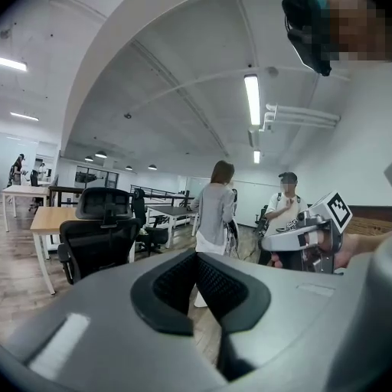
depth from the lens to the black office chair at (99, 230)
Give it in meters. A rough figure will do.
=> 0.53 meters
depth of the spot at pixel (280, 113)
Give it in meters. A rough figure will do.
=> 1.45 meters
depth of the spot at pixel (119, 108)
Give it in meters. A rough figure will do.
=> 2.70 meters
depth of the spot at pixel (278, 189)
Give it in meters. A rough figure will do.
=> 4.60 meters
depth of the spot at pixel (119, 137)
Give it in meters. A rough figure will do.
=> 4.70 meters
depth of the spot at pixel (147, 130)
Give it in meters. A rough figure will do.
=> 4.20 meters
